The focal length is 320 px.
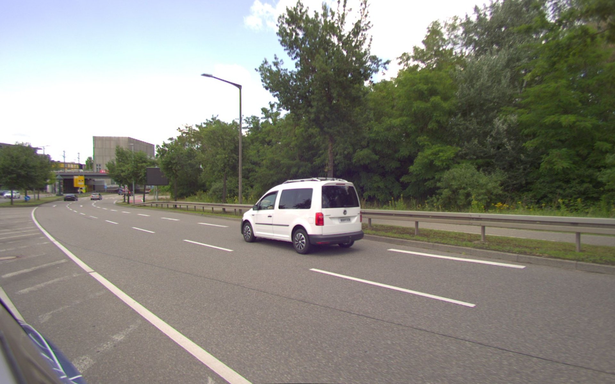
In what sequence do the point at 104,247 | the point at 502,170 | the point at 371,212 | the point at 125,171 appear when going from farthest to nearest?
the point at 125,171 → the point at 502,170 → the point at 104,247 → the point at 371,212

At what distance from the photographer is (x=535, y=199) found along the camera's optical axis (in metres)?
15.8

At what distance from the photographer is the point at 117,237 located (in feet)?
40.4

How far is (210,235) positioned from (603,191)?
55.8ft

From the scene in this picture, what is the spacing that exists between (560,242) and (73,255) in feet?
41.5

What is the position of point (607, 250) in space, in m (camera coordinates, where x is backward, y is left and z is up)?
(-6.94, -6.62, -1.27)

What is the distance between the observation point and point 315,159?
22.9 meters

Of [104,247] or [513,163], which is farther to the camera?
[513,163]

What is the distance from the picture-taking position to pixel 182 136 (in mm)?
58363

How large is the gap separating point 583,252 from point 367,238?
172 inches

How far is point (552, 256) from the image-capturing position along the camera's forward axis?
6.48 m

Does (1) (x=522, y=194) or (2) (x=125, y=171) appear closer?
(1) (x=522, y=194)

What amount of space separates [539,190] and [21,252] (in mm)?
21040

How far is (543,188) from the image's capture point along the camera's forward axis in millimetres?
15368

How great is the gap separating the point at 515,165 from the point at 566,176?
11.0 feet

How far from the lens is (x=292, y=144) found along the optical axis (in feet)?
78.4

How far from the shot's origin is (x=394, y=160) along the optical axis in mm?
23610

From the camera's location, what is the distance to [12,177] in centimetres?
4165

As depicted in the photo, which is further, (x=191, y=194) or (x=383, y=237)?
(x=191, y=194)

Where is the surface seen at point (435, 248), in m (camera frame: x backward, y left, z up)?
(-8.39, -3.48, -1.48)

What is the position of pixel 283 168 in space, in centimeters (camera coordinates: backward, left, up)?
(-2477, 149, 167)

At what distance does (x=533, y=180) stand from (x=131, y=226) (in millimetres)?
21031

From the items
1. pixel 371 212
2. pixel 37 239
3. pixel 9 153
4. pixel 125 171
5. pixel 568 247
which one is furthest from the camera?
pixel 9 153
